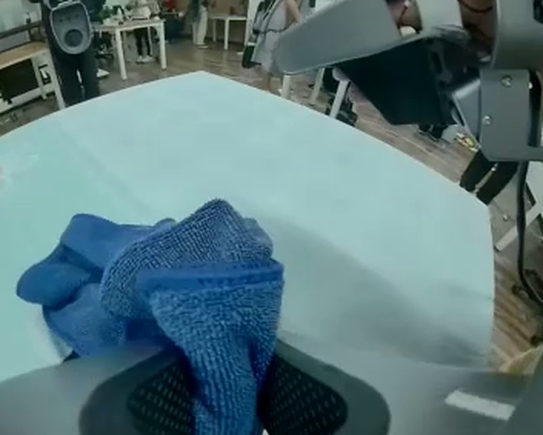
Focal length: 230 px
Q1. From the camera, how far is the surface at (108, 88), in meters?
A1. Estimated at 2.145 m.

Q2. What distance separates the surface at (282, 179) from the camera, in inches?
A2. It's about 12.3 in away.

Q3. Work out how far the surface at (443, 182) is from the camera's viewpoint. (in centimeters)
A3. About 40.3 cm from the camera.

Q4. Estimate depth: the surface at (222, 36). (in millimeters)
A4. Around 4747 mm.

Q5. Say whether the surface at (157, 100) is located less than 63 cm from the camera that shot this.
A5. yep

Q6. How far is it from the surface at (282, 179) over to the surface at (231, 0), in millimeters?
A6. I'd say 6201 mm.

